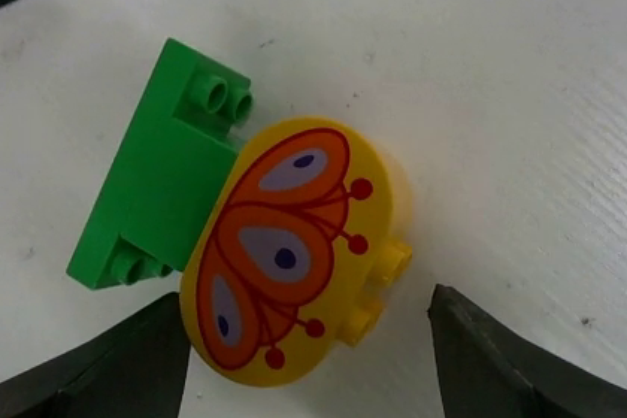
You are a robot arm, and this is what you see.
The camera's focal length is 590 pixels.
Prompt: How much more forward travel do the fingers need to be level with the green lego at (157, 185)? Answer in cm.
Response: 1.5cm.

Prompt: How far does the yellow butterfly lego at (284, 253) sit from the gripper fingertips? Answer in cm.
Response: 2.5cm.

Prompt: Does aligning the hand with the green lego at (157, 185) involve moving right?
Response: No.

